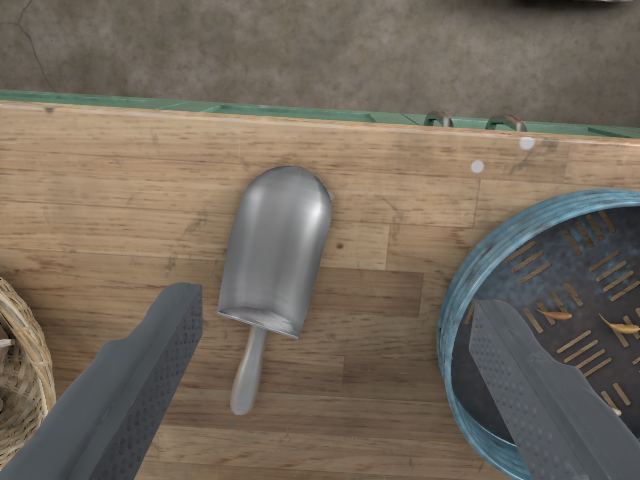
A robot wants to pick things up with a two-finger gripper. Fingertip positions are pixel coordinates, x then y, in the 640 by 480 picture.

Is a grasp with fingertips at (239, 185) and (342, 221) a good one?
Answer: No

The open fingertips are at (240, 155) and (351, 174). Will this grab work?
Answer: No

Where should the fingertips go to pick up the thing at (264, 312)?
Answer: [[214, 276], [317, 301]]

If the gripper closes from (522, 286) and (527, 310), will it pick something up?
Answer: No

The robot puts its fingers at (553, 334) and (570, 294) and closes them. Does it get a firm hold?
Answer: Yes

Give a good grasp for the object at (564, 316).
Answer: [[559, 291], [565, 333]]

